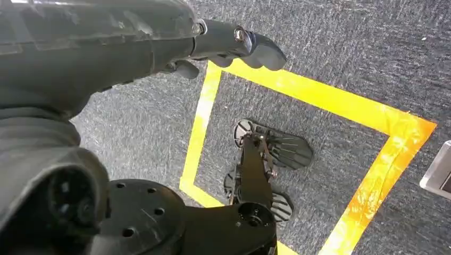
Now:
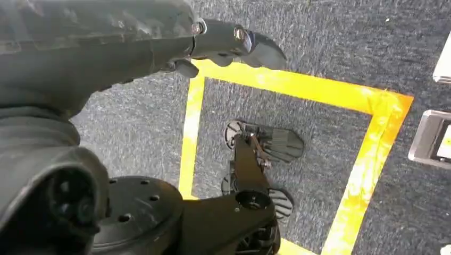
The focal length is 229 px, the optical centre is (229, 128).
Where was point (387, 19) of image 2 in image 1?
[423, 38]
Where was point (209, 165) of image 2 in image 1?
[214, 159]
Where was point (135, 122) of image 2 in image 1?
[147, 105]
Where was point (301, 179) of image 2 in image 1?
[305, 188]
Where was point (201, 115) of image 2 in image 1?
[213, 108]
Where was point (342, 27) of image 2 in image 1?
[373, 40]
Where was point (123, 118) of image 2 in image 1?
[136, 100]
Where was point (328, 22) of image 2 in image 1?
[358, 32]
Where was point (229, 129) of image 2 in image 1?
[239, 127]
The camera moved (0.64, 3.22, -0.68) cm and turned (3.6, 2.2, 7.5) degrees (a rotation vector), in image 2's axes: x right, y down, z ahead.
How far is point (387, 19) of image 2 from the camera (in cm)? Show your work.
In image 1: (423, 38)
Lens distortion: small
Corrected for the turn = (423, 38) rotated by (-3.6, -2.2, -7.5) degrees = (392, 34)
Parallax in y = 34 - 19 = 15 px
Pixels from centre = 34 - 128 = -94 px
Depth = (focal length * move down - pixels from centre * move ahead) / parallax = (229 * 3.22 - (-94) * (-0.68)) / 15 = (737.38 - 63.92) / 15 = 673.46 / 15 = 44.9 cm
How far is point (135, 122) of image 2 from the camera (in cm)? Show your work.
In image 1: (147, 105)
Lens distortion: small
Corrected for the turn = (147, 105) rotated by (-3.6, -2.2, -7.5) degrees = (136, 131)
Parallax in y = 131 - 122 = 9 px, too small to triangulate
Estimated depth: about 84.8 cm
